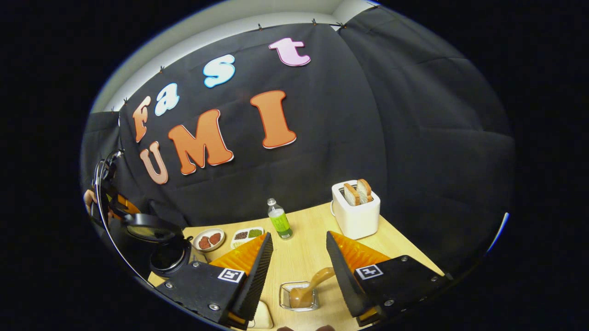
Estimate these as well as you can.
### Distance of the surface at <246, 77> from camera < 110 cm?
Yes

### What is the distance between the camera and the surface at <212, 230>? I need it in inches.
Approximately 25.7 in

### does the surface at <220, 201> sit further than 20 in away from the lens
Yes

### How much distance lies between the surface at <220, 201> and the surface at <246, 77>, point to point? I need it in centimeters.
Approximately 77.3 cm

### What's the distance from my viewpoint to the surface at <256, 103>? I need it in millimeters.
Approximately 631 mm

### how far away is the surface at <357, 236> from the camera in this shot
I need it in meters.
Approximately 0.414 m

